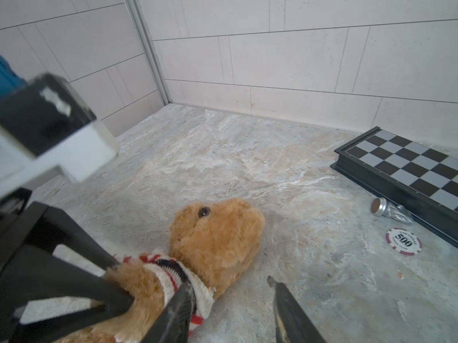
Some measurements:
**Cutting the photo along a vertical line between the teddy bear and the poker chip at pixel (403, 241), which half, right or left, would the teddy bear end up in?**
Left

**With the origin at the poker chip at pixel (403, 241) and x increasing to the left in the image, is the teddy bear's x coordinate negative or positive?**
Positive

